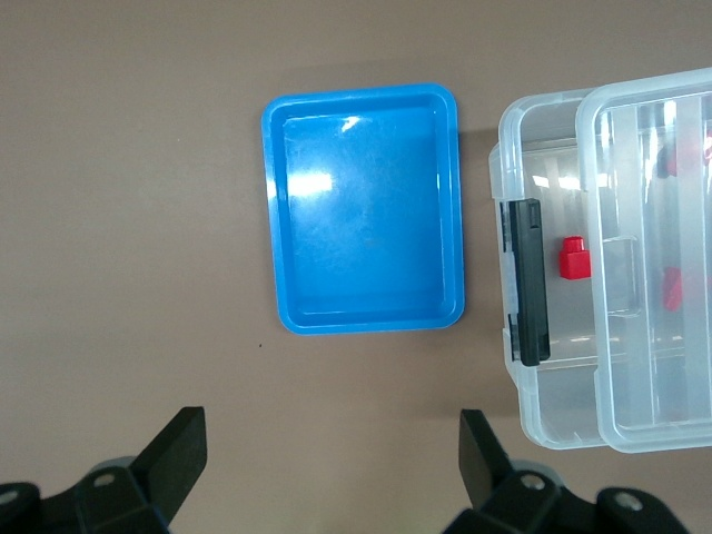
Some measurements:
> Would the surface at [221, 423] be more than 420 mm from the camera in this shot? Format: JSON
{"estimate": true}
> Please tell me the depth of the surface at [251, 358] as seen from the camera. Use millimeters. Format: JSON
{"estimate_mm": 656}
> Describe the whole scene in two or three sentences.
An empty blue tray lies on a plain brownish surface. To its right is a clear plastic bin with a dark latch and its lid partly covering it, with some red pieces inside. Two black gripper fingers reach in from the bottom edge.
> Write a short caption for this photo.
Blue tray beside a clear bin
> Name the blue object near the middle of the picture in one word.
Tray
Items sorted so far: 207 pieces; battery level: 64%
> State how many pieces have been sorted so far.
So far, 207 pieces have been sorted.
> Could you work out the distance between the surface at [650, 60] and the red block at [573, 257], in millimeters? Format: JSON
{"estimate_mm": 283}
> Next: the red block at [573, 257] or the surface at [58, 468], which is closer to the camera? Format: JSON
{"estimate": "red block at [573, 257]"}
